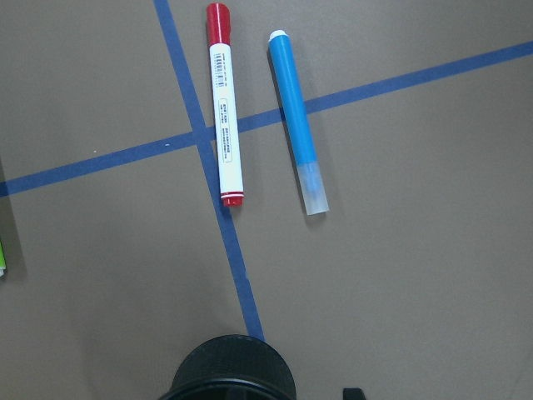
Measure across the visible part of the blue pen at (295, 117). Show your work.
Physical size ≈ 13.2 cm
Edges: (276, 31), (318, 213)
Size in the image = √((318 − 276)² + (213 − 31)²) = 187 px
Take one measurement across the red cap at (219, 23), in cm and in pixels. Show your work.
Physical size ≈ 1.5 cm
Edges: (208, 24), (229, 23)
Size in the image = √((229 − 208)² + (24 − 23)²) = 21 px
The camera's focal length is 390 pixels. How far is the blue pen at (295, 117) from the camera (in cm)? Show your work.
Depth = focal length × physical size / size in the image = 390 × 13.2 / 187 = 27.5 cm
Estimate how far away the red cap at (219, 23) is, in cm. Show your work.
Depth = focal length × physical size / size in the image = 390 × 1.5 / 21 = 27.9 cm
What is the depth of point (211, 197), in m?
0.271
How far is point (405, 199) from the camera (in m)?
0.277
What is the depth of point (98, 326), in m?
0.257
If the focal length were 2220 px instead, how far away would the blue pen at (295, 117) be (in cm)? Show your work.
Depth = focal length × physical size / size in the image = 2220 × 13.2 / 187 = 156.7 cm
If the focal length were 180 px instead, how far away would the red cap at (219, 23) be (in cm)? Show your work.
Depth = focal length × physical size / size in the image = 180 × 1.5 / 21 = 12.9 cm
